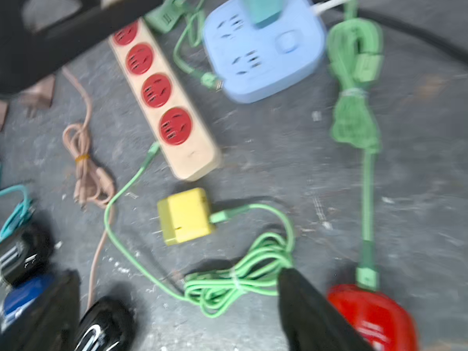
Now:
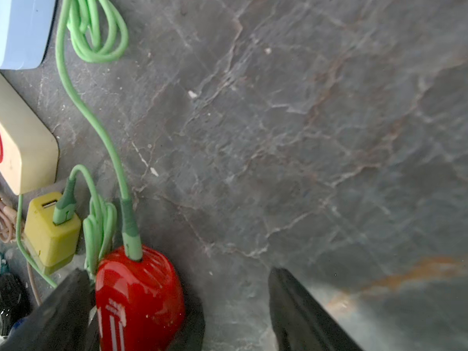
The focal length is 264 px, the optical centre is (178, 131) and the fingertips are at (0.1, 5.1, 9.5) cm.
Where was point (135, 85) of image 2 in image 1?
[340, 170]
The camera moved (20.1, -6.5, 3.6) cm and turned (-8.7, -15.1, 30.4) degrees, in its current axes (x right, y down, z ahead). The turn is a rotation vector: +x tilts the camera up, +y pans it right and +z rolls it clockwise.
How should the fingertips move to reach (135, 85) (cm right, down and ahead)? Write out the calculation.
Same point in image 1: (340, 170)
Lens distortion: small
Without the rotation = (340, 170) rotated by (8.7, 15.1, -30.4) degrees = (443, 5)
Disparity in x = 443 − 135 = 308 px
Pixels from centre = 443 − 178 = 265 px
Depth = (focal length × move right − pixels from centre × move ahead) / disparity = (264 × 20.1 − 265 × 3.6) / 308 = (5306.4 − 954) / 308 = 4352.4 / 308 = 14.1 cm
Right of the camera ≈ -2.3 cm
Down from the camera ≈ -2.3 cm
From the fingertips = (right, down, depth) − fingertips = (-2.3, -2.3, 14.1) − (0.1, 5.1, 9.5) = (-2.4, -7.4, 4.6) cm
Between the fingers? no
